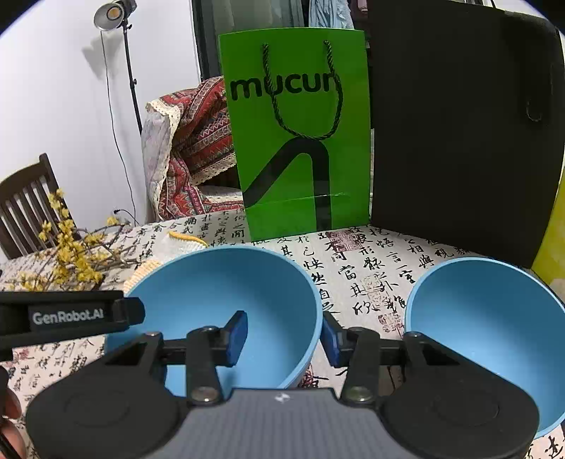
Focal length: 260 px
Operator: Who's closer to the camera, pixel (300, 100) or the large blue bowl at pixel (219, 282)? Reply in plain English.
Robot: Pixel (300, 100) and the large blue bowl at pixel (219, 282) differ in depth, and the closer of them is the large blue bowl at pixel (219, 282).
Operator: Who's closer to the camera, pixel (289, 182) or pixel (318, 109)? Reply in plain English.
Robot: Pixel (289, 182) and pixel (318, 109) differ in depth, and the closer of them is pixel (318, 109).
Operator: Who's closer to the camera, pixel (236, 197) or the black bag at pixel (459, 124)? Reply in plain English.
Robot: Pixel (236, 197) and the black bag at pixel (459, 124) differ in depth, and the closer of them is the black bag at pixel (459, 124).
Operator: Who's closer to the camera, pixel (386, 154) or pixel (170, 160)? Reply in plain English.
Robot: Pixel (386, 154) and pixel (170, 160) differ in depth, and the closer of them is pixel (386, 154).
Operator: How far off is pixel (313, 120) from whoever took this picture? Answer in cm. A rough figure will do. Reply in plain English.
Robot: Pixel (313, 120) appears at a camera distance of 28 cm.
